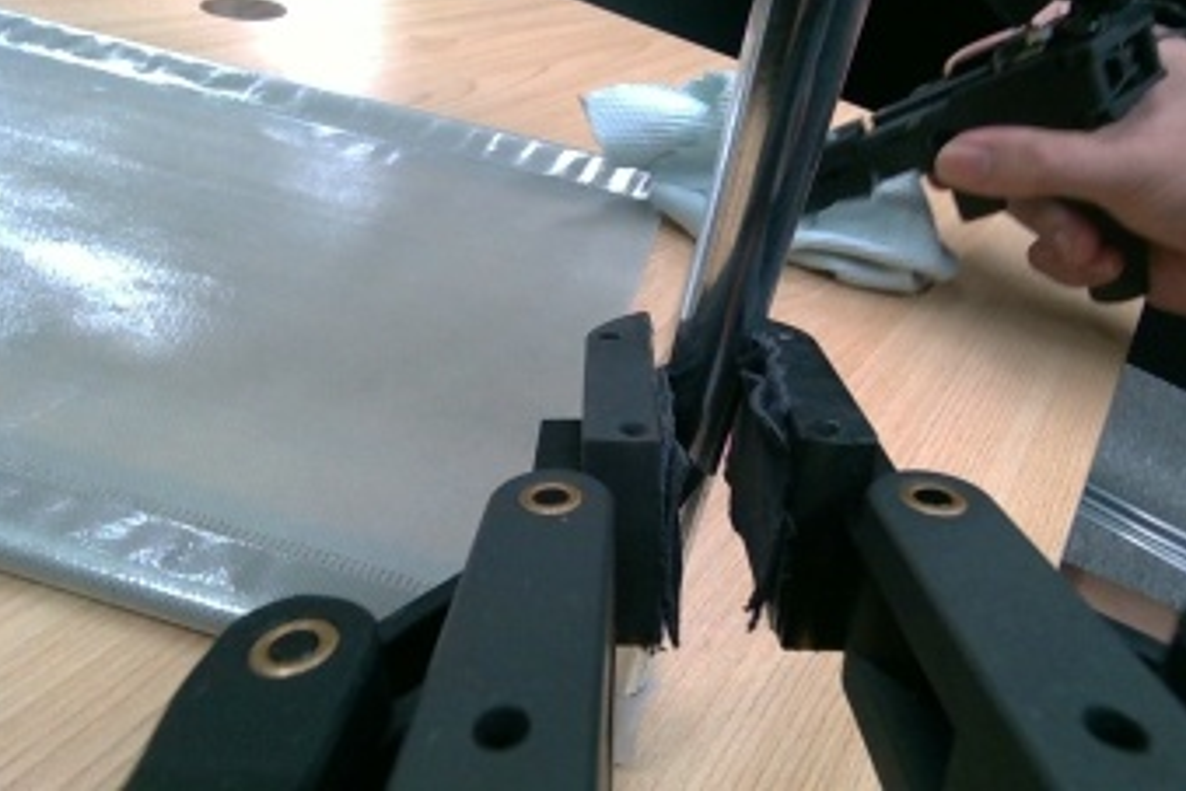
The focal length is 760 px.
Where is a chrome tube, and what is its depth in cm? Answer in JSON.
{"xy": [792, 82], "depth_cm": 7.9}
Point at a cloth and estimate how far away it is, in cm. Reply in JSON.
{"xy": [862, 239], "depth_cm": 31.2}
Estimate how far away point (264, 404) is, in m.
0.211
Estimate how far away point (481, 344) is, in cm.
24.8
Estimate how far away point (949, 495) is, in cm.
7.3
